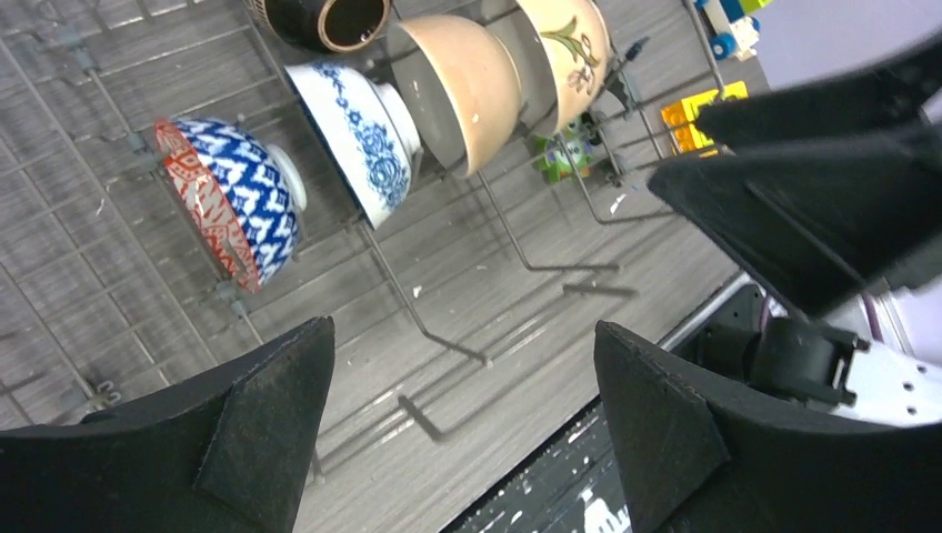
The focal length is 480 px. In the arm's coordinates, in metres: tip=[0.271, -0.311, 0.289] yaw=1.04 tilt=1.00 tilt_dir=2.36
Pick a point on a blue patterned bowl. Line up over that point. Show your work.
Blue patterned bowl: pixel (358, 113)
Spot straight below the gripper: (346, 314)
Error right in the picture ≈ -0.015 m, ignoring height (the point only appears right of the landing spot because of the viewpoint)
Error up in the picture ≈ 0.116 m
Picture right, in the arm's axes = (cos(yaw), sin(yaw)) = (cos(1.04), sin(1.04)) = (0.506, 0.862)
Picture up, in the arm's axes = (-sin(yaw), cos(yaw)) = (-0.862, 0.506)
Move = error right * picture right + error up * picture up = -0.015 * (0.506, 0.862) + 0.116 * (-0.862, 0.506) = (-0.108, 0.046) m
Goal = tip + move = (0.271, -0.311) + (-0.108, 0.046) = (0.163, -0.265) m
Distance to move = sqrt((-0.108)^2 + 0.046^2) = 0.117 m
Lined up to begin with (within 0.02 m)? 0.117 >= 0.02, so no
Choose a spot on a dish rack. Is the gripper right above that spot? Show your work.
Dish rack: pixel (129, 315)
Spot straight below the gripper: (346, 314)
Error right in the picture ≈ -0.154 m
Error up in the picture ≈ -0.001 m
Picture right, in the arm's axes = (cos(yaw), sin(yaw)) = (cos(1.04), sin(1.04)) = (0.506, 0.862)
Picture up, in the arm's axes = (-sin(yaw), cos(yaw)) = (-0.862, 0.506)
Move = error right * picture right + error up * picture up = -0.154 * (0.506, 0.862) + (-0.001) * (-0.862, 0.506) = (-0.077, -0.133) m
Goal = tip + move = (0.271, -0.311) + (-0.077, -0.133) = (0.194, -0.444) m
Distance to move = sqrt((-0.077)^2 + (-0.133)^2) = 0.154 m
Lined up (within 0.02 m)? 0.154 >= 0.02, so no
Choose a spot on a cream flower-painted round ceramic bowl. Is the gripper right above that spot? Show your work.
Cream flower-painted round ceramic bowl: pixel (551, 33)
Spot straight below the gripper: (346, 314)
Error right in the picture ≈ 0.106 m
Error up in the picture ≈ 0.185 m
Picture right, in the arm's axes = (cos(yaw), sin(yaw)) = (cos(1.04), sin(1.04)) = (0.506, 0.862)
Picture up, in the arm's axes = (-sin(yaw), cos(yaw)) = (-0.862, 0.506)
Move = error right * picture right + error up * picture up = 0.106 * (0.506, 0.862) + 0.185 * (-0.862, 0.506) = (-0.106, 0.185) m
Goal = tip + move = (0.271, -0.311) + (-0.106, 0.185) = (0.165, -0.126) m
Distance to move = sqrt((-0.106)^2 + 0.185^2) = 0.213 m
Lined up (within 0.02 m)? 0.213 >= 0.02, so no
